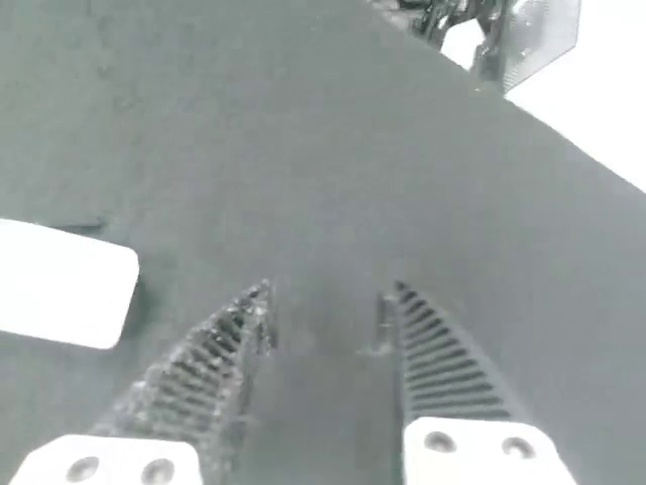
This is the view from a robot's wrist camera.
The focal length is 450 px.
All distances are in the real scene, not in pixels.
Point (130,299) and point (618,459) sit about 0.25m from each other.
The depth of point (110,73) is 0.19m.
Ranking point (322,74) and point (130,299) by depth, the farther comes out as point (322,74).
The straight-line distance between point (99,125) and point (271,232) is 0.08m.
By my estimate, point (618,459) is 0.23m from the camera.
As the crow flies, point (322,74) to point (110,73) is 0.10m.
The picture puts point (239,131) at a depth of 0.20m.
The camera sees point (271,232) at a depth of 0.19m.
